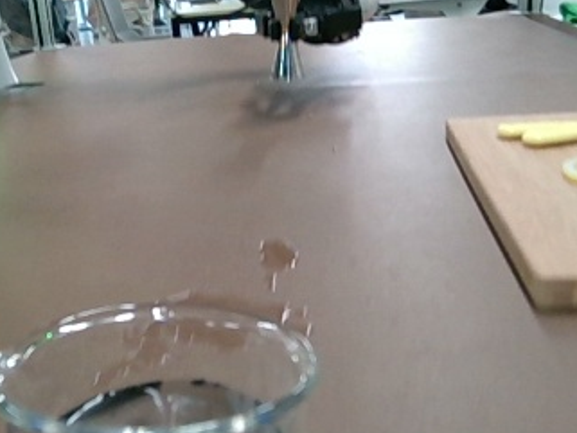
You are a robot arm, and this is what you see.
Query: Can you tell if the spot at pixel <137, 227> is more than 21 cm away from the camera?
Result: Yes
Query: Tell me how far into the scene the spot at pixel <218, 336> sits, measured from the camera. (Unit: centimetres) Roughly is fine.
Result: About 25 cm
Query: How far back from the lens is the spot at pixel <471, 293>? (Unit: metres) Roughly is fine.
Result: About 0.37 m
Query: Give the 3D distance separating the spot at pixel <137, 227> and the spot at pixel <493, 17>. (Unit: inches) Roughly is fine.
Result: About 51 in
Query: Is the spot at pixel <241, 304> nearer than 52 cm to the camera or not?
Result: Yes
